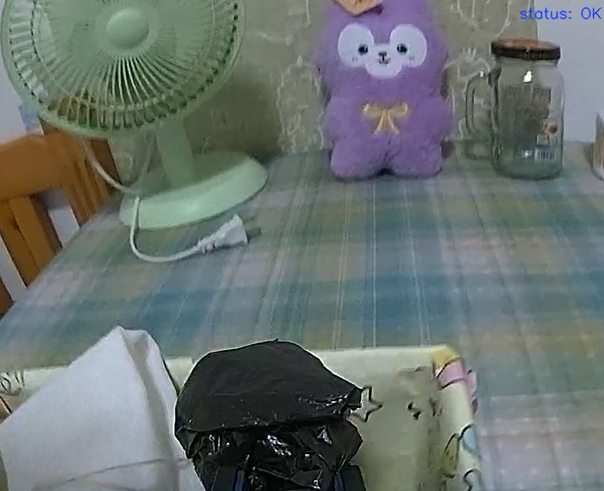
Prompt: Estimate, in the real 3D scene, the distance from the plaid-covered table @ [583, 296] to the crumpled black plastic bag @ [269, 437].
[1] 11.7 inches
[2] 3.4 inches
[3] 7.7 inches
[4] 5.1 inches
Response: 1

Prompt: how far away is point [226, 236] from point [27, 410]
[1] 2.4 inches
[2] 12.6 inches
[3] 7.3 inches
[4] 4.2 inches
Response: 2

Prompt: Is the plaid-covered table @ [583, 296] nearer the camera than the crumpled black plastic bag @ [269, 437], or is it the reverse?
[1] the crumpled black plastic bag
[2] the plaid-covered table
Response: 1

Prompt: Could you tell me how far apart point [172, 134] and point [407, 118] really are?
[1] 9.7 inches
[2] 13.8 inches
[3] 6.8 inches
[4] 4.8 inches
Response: 1

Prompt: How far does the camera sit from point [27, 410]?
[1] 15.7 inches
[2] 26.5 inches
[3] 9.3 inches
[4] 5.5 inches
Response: 4

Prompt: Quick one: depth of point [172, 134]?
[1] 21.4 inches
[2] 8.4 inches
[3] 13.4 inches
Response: 1

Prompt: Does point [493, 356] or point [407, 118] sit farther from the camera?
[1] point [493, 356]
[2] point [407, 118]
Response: 2

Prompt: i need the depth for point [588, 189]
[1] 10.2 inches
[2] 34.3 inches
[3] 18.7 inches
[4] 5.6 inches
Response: 3

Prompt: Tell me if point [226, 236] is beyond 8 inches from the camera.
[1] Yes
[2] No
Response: 1

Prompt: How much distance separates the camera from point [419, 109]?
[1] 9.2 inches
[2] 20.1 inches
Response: 2

